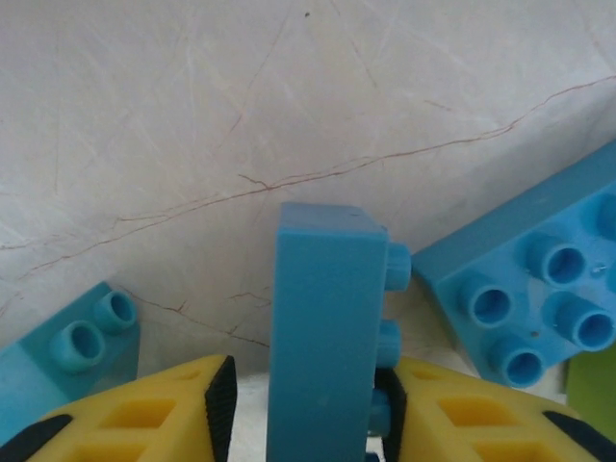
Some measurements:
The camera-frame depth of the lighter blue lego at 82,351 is 3.0 inches.
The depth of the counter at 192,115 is 3.4 inches.
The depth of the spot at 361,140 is 3.5 inches.
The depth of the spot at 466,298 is 3.0 inches.
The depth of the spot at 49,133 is 3.4 inches.
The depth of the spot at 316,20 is 3.3 inches.
